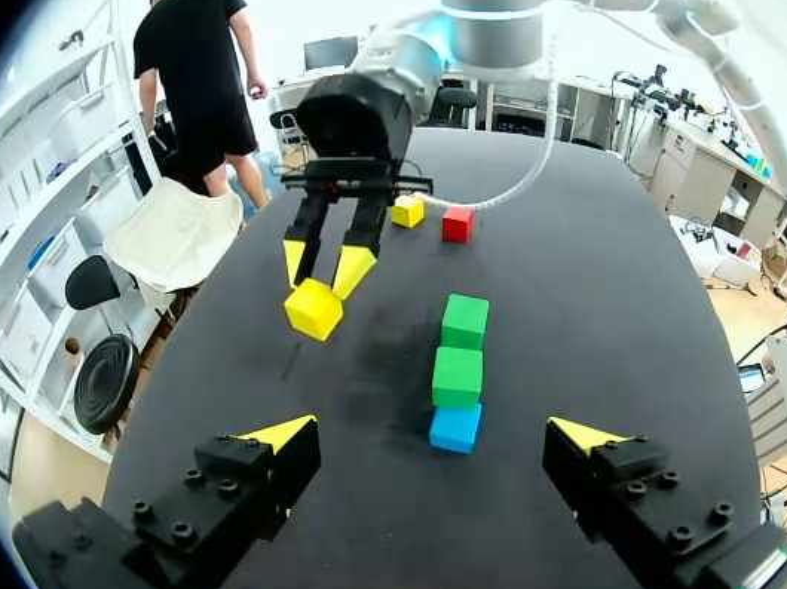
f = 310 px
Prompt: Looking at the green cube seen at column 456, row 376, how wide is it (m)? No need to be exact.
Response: Around 0.03 m across.

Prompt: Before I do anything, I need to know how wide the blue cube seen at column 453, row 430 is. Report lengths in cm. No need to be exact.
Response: 3 cm, roughly.

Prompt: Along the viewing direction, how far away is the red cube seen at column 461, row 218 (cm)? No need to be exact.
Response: The red cube seen at column 461, row 218 sits about 35 cm away.

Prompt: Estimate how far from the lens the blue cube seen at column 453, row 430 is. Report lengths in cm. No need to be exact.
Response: Maybe 20 cm.

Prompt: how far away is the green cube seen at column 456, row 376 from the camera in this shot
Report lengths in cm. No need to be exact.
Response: About 19 cm.

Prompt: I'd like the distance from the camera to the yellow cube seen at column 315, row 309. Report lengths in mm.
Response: 211 mm from the camera.

